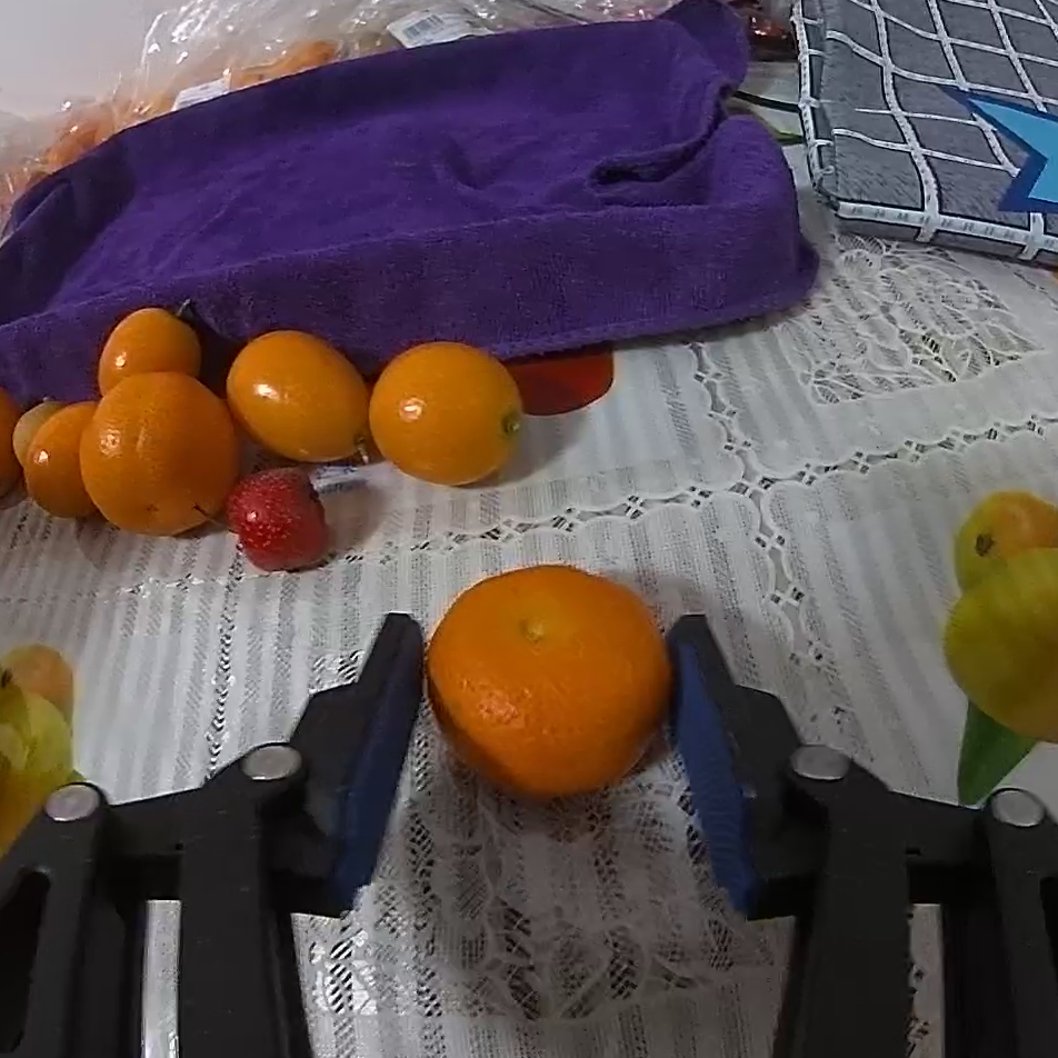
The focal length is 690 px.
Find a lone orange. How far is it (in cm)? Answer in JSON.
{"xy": [549, 681], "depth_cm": 9.9}
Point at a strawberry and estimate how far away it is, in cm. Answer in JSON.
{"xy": [279, 520], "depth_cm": 14.1}
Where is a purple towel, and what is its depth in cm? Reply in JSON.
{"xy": [410, 192], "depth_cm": 25.3}
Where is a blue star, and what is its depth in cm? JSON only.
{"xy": [1030, 123], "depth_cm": 21.6}
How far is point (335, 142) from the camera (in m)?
0.310
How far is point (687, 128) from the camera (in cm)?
22.3
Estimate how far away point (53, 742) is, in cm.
12.4
